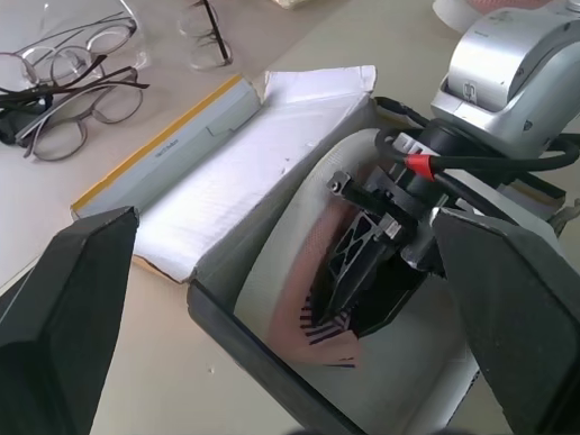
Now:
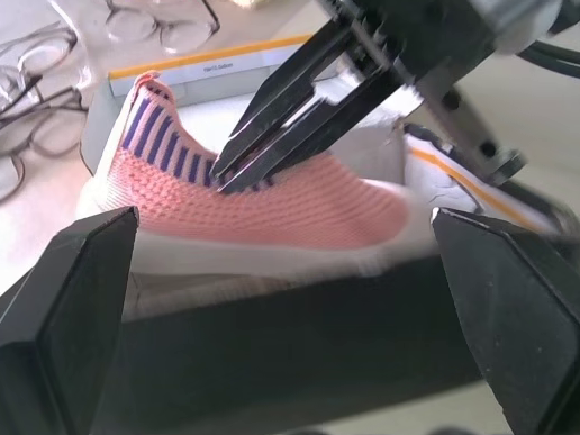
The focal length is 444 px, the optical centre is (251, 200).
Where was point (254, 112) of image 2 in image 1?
moved
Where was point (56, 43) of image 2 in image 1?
[119, 29]
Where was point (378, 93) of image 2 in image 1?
moved
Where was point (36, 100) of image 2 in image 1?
[100, 76]
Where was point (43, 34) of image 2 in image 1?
[109, 21]
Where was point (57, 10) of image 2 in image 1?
[122, 2]
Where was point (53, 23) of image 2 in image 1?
[117, 12]
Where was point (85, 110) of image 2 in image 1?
[140, 86]
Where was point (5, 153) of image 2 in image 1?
[71, 118]
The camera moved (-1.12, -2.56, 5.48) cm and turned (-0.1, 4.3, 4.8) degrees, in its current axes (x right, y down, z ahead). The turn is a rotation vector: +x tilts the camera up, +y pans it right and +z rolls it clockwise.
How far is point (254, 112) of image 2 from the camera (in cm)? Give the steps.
In image 1: it moved, so can't triangulate
Estimated depth ≈ 16.9 cm
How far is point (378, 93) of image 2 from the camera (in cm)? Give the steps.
In image 1: it moved, so can't triangulate
Estimated depth ≈ 15.0 cm
